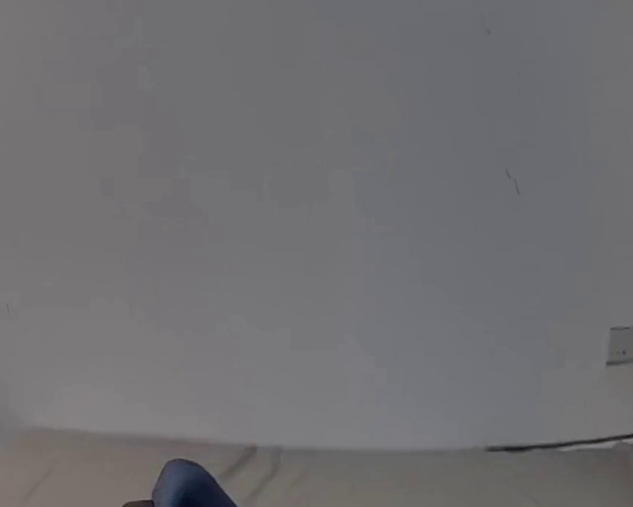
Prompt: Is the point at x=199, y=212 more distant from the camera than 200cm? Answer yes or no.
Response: No.

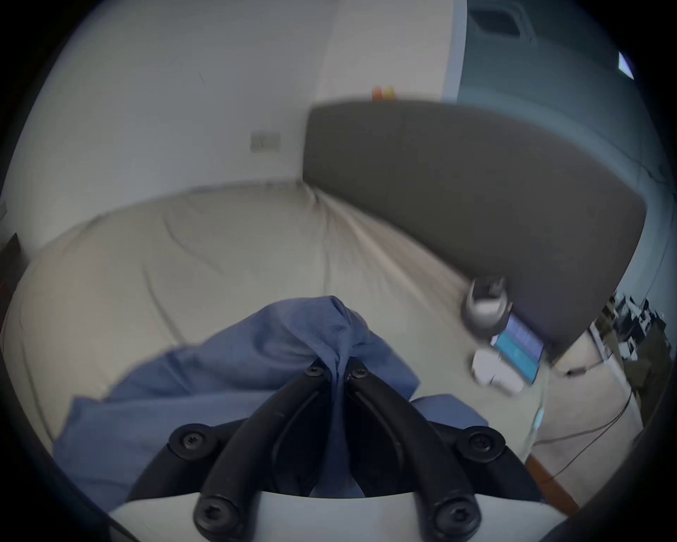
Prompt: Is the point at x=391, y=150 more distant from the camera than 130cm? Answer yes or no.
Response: No.

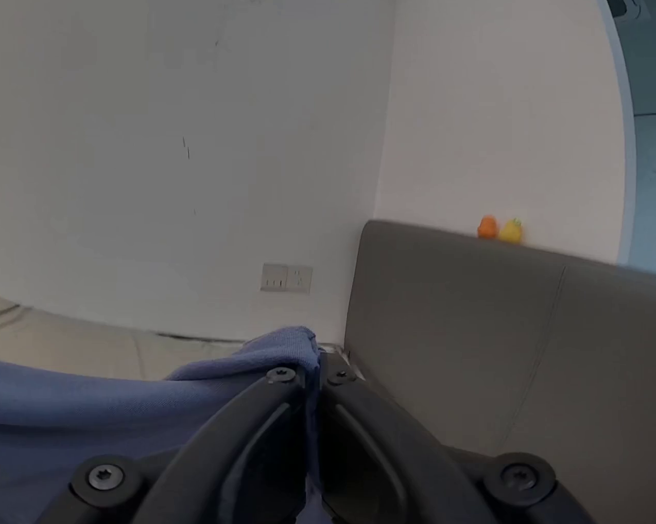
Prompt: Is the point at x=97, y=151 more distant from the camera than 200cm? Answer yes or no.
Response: No.

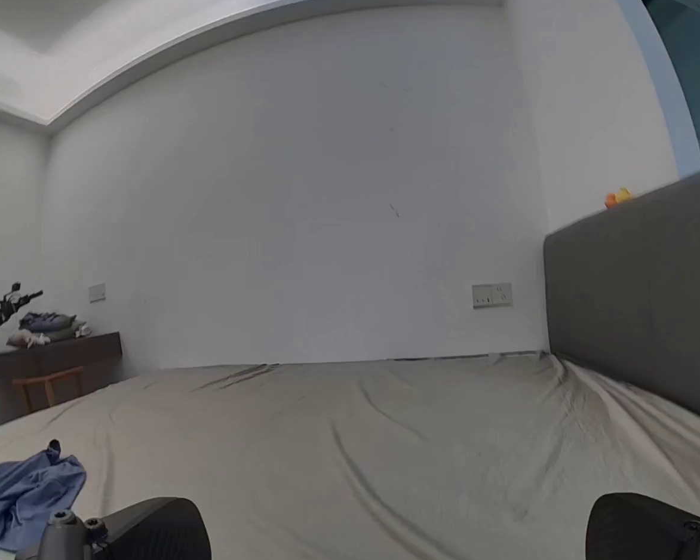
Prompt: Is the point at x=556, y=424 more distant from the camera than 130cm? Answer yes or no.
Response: No.

